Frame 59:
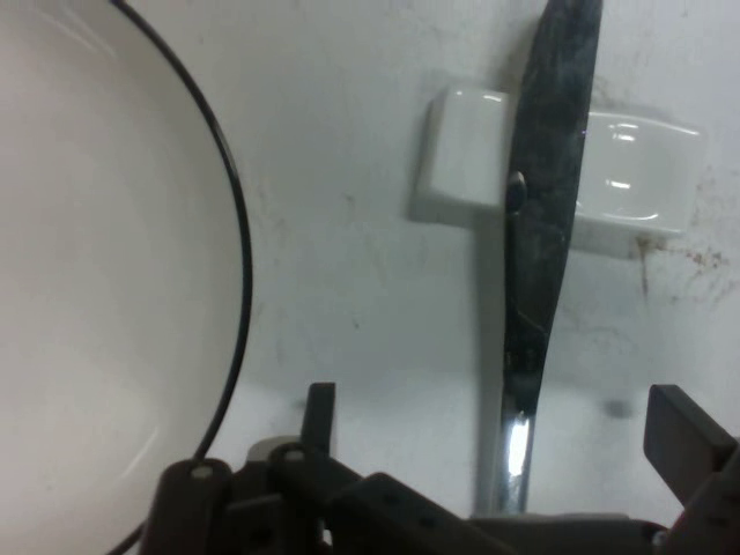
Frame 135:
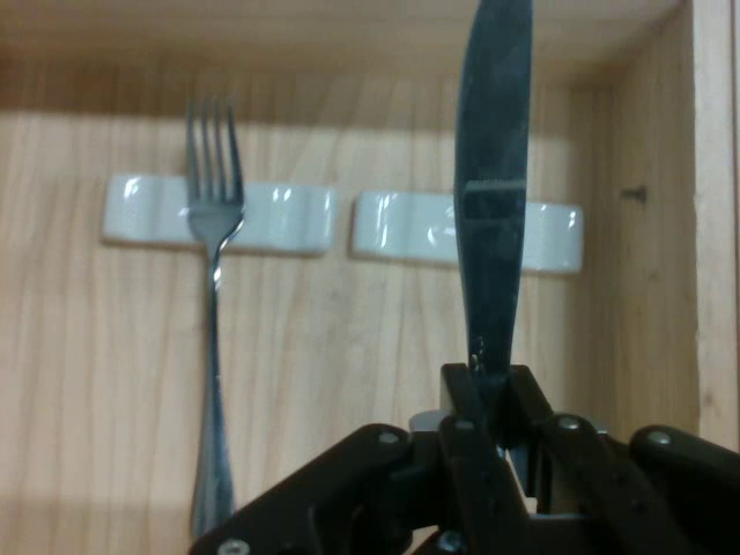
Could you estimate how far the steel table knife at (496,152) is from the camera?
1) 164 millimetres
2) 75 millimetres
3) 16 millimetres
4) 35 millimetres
1) 164 millimetres
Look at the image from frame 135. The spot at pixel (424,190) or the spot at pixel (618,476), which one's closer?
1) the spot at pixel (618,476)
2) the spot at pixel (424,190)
1) the spot at pixel (618,476)
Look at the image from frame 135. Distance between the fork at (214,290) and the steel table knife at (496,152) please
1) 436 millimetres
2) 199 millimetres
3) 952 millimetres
2) 199 millimetres
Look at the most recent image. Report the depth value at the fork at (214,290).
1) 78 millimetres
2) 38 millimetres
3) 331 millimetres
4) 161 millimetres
3) 331 millimetres
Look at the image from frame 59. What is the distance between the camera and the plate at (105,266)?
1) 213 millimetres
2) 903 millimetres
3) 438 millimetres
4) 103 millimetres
1) 213 millimetres
